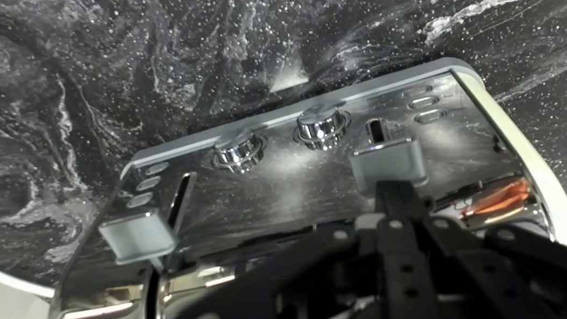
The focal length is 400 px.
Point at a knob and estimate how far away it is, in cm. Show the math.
Location: (321, 123)
Opposite edges: (298, 127), (345, 127)
Size in the image = 345 - 298 = 47 px
Physical size ~ 2.8 cm
Distance = focal length * physical size / size in the image = 400 * 2.8 / 47 = 23.8 cm
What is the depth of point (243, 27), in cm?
25.9
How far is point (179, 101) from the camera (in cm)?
28.4
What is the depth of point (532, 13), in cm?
26.2
